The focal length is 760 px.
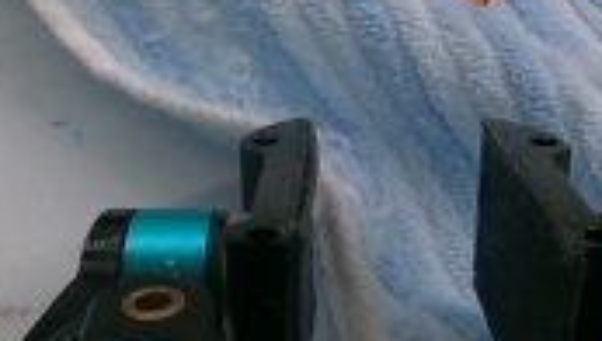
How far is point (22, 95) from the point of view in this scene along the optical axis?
0.473 ft

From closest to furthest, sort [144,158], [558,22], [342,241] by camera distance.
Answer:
[342,241] → [144,158] → [558,22]

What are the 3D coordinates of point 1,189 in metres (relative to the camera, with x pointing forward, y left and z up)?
(0.134, 0.052, -0.003)

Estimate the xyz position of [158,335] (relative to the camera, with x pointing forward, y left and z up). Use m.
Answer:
(0.064, 0.012, -0.014)

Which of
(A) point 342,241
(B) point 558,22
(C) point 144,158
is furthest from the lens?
(B) point 558,22

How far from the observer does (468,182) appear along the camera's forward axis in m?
0.128

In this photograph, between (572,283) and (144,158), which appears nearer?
(572,283)

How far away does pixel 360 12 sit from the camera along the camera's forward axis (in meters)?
0.135

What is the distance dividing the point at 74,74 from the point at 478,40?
3.00 inches

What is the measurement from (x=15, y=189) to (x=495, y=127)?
3.31 inches

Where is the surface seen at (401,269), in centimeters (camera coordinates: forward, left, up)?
(11.3, -1.5, -1.5)

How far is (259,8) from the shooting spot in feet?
0.444

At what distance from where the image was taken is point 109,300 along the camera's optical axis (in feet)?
0.227

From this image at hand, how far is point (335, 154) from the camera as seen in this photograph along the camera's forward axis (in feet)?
0.427

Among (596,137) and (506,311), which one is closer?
(506,311)

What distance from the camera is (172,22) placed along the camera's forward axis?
5.45 inches

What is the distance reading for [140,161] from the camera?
135 millimetres

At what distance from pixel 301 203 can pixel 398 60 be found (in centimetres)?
6.1

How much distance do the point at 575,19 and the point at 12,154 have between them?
11.9 centimetres

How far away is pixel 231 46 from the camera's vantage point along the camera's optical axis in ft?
0.454

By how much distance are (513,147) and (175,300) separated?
48 mm

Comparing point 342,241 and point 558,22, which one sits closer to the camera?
point 342,241
